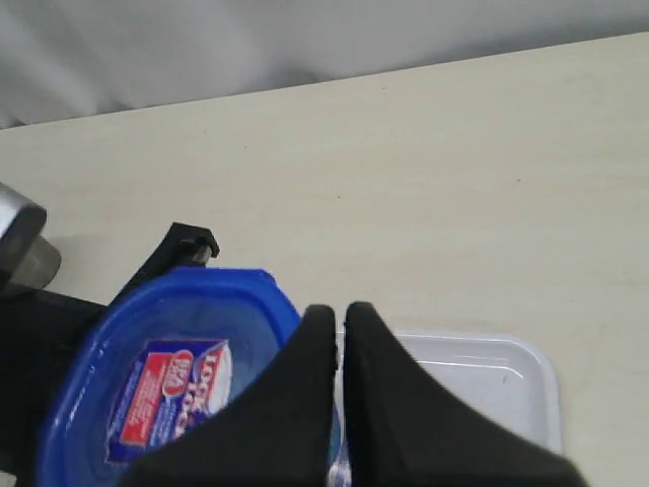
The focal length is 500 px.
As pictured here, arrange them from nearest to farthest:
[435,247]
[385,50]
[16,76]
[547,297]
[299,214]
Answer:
[547,297], [435,247], [299,214], [385,50], [16,76]

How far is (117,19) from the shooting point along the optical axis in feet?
1.949

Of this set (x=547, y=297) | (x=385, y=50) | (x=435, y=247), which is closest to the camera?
(x=547, y=297)

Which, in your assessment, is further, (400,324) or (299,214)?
(299,214)

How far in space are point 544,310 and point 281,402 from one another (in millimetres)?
319

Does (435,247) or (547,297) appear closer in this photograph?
(547,297)

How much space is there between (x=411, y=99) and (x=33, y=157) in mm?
538

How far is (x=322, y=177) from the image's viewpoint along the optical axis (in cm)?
49.8

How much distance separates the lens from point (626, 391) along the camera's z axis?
0.996 feet

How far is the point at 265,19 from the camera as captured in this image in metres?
0.560

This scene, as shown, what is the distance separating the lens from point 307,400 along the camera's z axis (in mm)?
74

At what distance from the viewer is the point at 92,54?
0.646 metres

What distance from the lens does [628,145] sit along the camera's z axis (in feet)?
1.326

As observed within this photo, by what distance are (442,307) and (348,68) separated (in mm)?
335

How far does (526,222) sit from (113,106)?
1.927 ft

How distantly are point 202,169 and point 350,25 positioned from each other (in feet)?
0.750

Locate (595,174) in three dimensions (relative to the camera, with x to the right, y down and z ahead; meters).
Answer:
(0.214, -0.038, 0.398)

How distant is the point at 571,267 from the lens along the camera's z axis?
1.180 ft

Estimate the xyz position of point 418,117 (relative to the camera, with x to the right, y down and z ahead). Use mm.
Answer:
(95, -106, 505)

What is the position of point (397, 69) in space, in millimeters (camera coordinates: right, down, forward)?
(85, -177, 580)

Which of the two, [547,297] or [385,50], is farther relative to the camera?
[385,50]

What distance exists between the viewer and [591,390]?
31.0 cm

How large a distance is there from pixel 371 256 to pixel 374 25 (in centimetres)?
26.9
